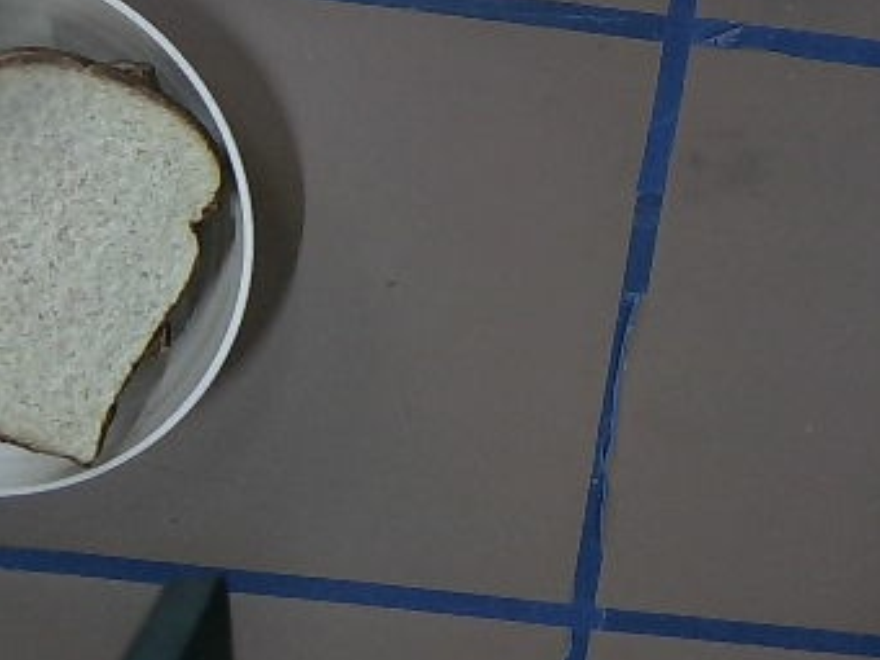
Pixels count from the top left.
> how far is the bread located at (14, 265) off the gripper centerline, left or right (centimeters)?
Probably 17.9 cm left.
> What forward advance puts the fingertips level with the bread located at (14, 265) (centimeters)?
It's 25.3 cm.
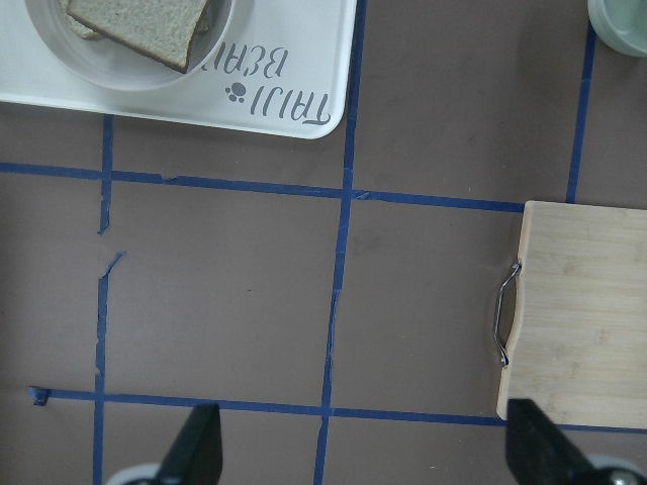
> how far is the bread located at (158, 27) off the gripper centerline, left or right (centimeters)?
Probably 16.3 cm left.
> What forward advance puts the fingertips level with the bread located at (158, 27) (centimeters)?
It's 28.5 cm.
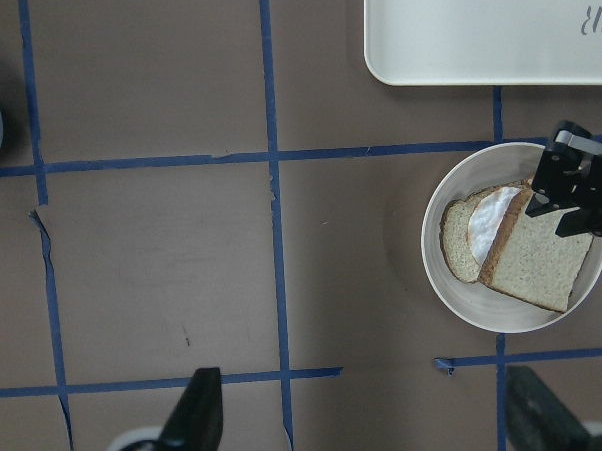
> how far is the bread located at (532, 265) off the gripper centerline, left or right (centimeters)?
Probably 19.5 cm right.
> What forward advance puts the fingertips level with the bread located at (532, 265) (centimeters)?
It's 30.4 cm.
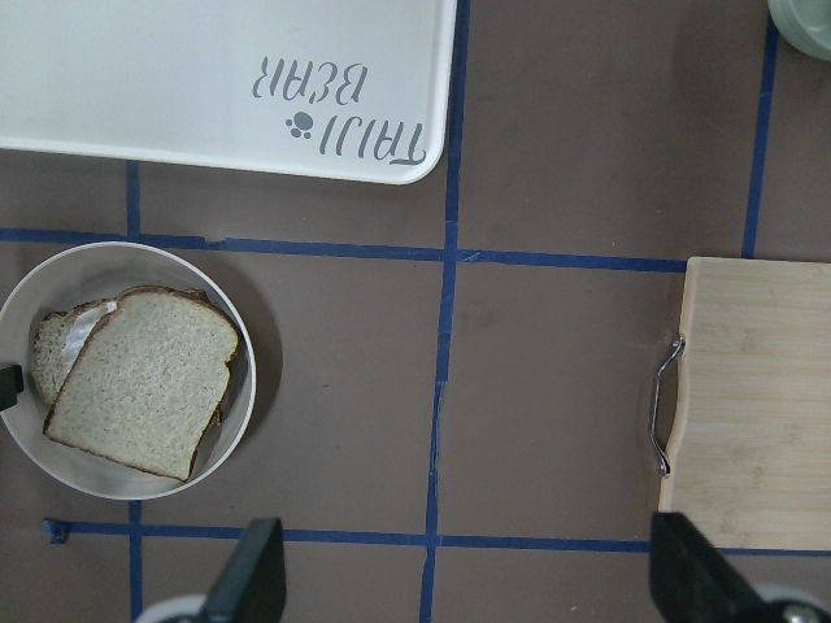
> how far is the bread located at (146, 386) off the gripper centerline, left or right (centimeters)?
Probably 21.2 cm left.
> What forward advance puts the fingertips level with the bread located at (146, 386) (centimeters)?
It's 27.9 cm.
